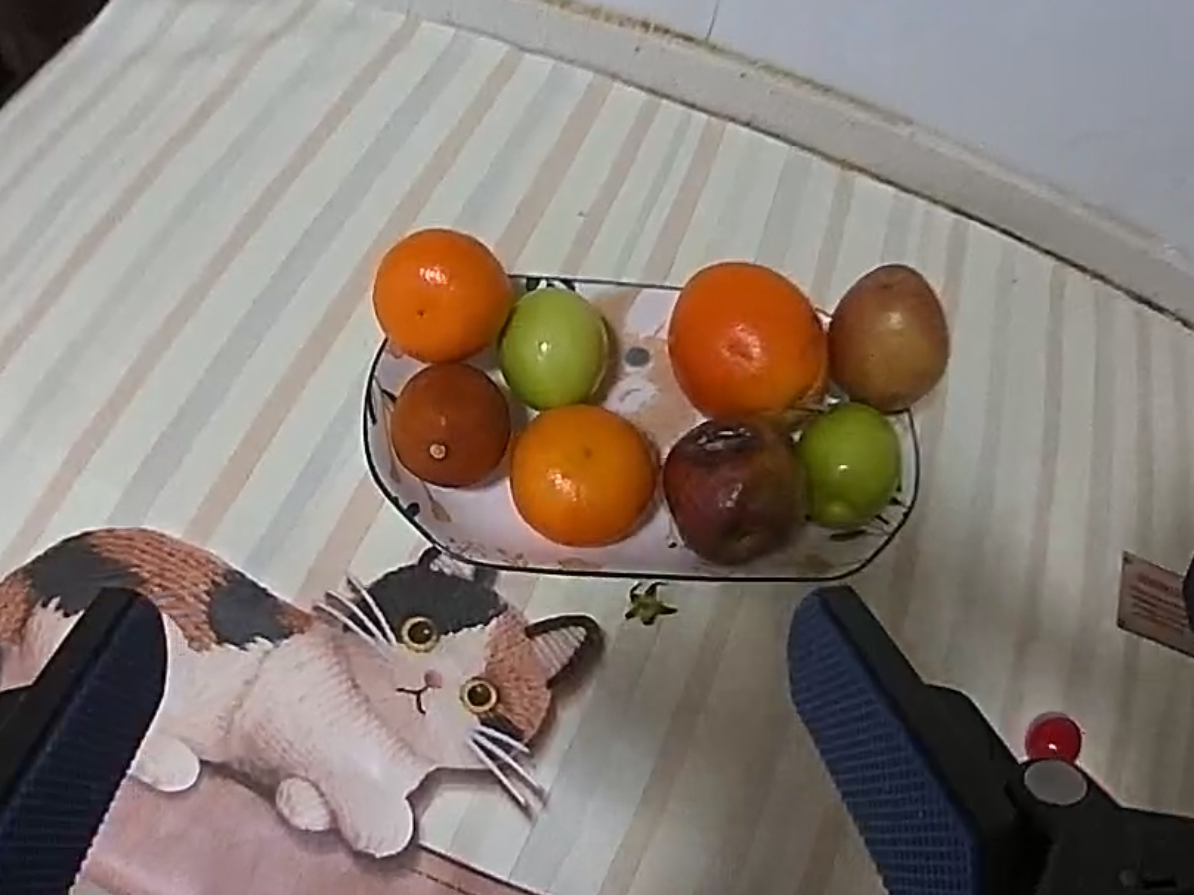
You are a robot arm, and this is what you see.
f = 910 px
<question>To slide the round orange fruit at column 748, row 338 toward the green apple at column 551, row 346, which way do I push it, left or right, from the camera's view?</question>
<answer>left</answer>
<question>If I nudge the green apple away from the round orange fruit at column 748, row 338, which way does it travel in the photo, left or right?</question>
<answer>left</answer>
